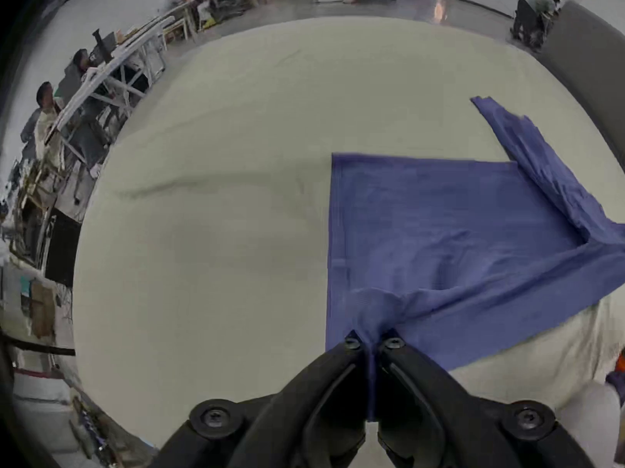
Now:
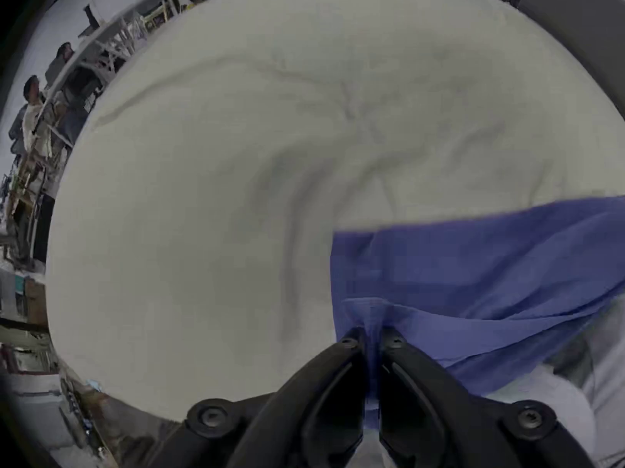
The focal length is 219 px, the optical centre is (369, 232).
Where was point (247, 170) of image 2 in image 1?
[287, 327]
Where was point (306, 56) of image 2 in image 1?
[325, 190]
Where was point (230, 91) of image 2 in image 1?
[256, 229]
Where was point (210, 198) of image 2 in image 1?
[260, 344]
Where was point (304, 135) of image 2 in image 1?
[329, 301]
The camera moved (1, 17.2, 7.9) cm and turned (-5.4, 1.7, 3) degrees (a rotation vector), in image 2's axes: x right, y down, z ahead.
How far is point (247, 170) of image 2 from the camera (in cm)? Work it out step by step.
In image 1: (287, 327)
Lens distortion: too large to triangulate
Estimated depth ≈ 19.4 cm
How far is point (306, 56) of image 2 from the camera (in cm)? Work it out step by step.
In image 1: (325, 190)
Lens distortion: too large to triangulate
Estimated depth ≈ 25.3 cm
